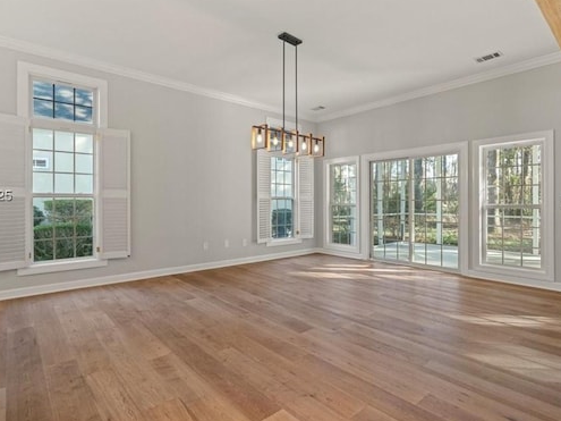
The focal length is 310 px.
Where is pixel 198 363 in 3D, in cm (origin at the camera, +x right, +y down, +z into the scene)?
(-59, 111, 236)

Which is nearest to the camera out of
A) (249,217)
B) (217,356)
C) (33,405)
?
(33,405)

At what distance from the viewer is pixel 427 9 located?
10.1ft

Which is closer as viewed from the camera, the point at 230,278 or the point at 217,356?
the point at 217,356

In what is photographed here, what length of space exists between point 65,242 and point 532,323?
5.59 metres

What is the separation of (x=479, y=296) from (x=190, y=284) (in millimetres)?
3808

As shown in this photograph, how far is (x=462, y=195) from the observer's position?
16.2ft

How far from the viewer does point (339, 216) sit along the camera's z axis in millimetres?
7051

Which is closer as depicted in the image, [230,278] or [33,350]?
[33,350]

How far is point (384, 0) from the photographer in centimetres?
295

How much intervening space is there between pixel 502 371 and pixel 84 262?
4.78 metres

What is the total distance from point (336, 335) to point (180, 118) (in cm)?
417

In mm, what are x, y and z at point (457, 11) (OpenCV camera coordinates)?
(1828, -2050, 3122)

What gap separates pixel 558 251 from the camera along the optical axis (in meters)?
4.10

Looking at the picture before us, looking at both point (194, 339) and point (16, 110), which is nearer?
point (194, 339)

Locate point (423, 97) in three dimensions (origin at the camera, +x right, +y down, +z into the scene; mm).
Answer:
(2525, -2007, 5413)

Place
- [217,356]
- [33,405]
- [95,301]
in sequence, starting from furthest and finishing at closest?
1. [95,301]
2. [217,356]
3. [33,405]

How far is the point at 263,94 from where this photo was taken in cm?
571

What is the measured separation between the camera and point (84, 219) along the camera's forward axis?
452cm

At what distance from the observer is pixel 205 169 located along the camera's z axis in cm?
555

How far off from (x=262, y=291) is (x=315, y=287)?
736mm

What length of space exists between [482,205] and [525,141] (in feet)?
3.52

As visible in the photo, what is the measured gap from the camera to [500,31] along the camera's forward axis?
3.47 metres
